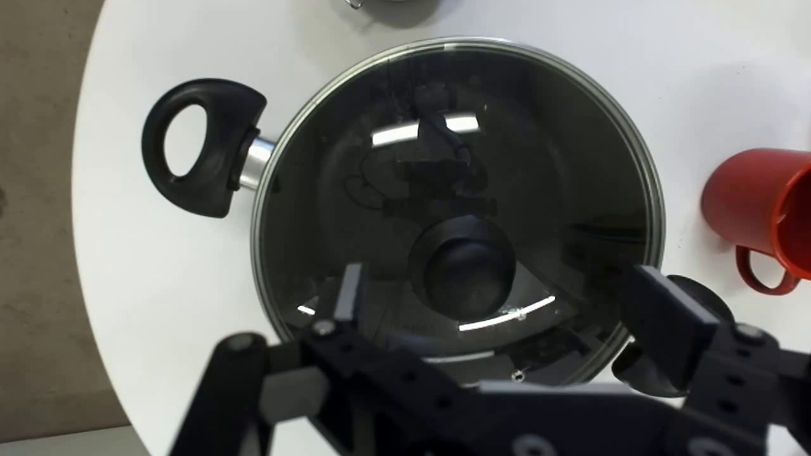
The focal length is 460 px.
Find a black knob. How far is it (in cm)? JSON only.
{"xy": [463, 255], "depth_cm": 23.7}
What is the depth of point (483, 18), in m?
0.36
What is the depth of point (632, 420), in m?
0.09
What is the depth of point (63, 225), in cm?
112.7
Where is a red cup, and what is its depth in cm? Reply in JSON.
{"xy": [756, 198], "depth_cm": 33.0}
